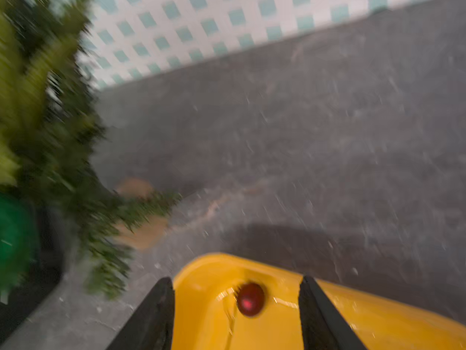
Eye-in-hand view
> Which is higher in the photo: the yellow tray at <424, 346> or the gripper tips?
the gripper tips
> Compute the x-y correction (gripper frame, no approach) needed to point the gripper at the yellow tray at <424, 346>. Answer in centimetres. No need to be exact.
right 13 centimetres and down 11 centimetres
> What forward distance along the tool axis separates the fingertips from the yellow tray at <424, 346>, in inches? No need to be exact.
2 inches
